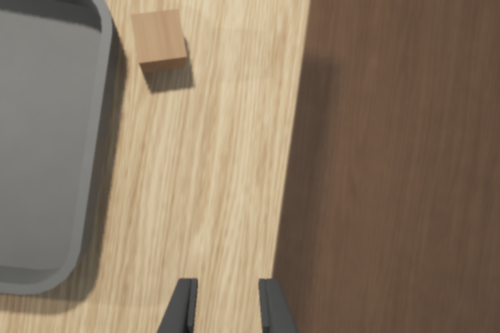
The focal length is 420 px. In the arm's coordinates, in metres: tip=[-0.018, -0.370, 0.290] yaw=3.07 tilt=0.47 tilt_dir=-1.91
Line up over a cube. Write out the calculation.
Cube: at (159, 40)
Spot straight below the gripper: (196, 212)
Gap right in the picture ≈ -0.032 m
Gap up in the picture ≈ 0.145 m
Picture right, in the arm's axes = (cos(yaw), sin(yaw)) = (cos(3.07), sin(3.07)) = (-0.997, 0.072)
Picture up, in the arm's axes = (-sin(yaw), cos(yaw)) = (-0.072, -0.997)
Move = gap right × picture right + gap up × picture up = -0.032 × (-0.997, 0.072) + 0.145 × (-0.072, -0.997) = (0.021, -0.147) m
Goal = tip + move = (-0.018, -0.370) + (0.021, -0.147) = (0.003, -0.517) m
Length of the move = √(0.021² + (-0.147)²) = 0.148 m
Lined up before moving (within 0.02 m)? 0.148 ≥ 0.02, so no
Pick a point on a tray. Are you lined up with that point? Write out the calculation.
Tray: at (17, 139)
Spot straight below the gripper: (196, 212)
Gap right in the picture ≈ -0.155 m
Gap up in the picture ≈ 0.065 m
Picture right, in the arm's axes = (cos(yaw), sin(yaw)) = (cos(3.07), sin(3.07)) = (-0.997, 0.072)
Picture up, in the arm's axes = (-sin(yaw), cos(yaw)) = (-0.072, -0.997)
Move = gap right × picture right + gap up × picture up = -0.155 × (-0.997, 0.072) + 0.065 × (-0.072, -0.997) = (0.150, -0.076) m
Goal = tip + move = (-0.018, -0.370) + (0.150, -0.076) = (0.132, -0.446) m
Length of the move = √(0.150² + (-0.076)²) = 0.168 m
Lined up (within 0.02 m)? 0.168 ≥ 0.02, so no
